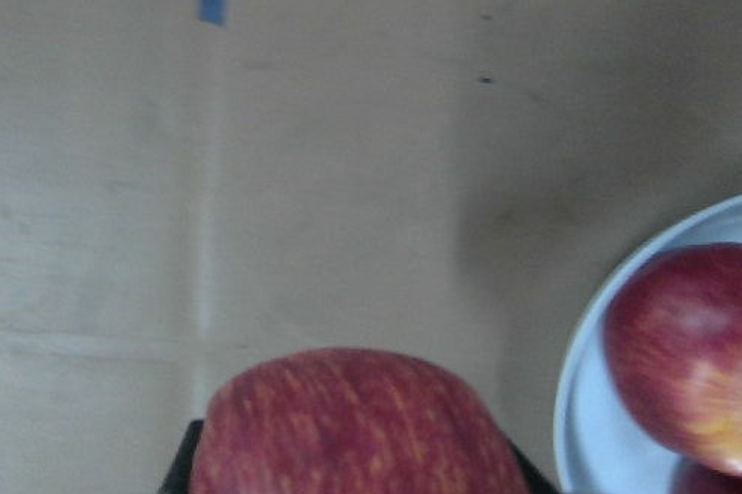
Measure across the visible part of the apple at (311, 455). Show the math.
Real span ≈ 5.9 cm
Edge pixels: (195, 455), (513, 455)
Span in the image = 513 − 195 = 318 px
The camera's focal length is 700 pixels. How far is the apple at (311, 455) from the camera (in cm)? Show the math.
Distance = focal length × real span ÷ span in the image = 700 × 5.9 ÷ 318 = 13.0 cm
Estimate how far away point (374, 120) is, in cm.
27.4
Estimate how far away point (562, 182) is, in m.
0.278
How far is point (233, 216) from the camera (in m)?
0.281
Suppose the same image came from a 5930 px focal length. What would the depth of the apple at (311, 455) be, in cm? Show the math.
Distance = focal length × real span ÷ span in the image = 5930 × 5.9 ÷ 318 = 110.0 cm
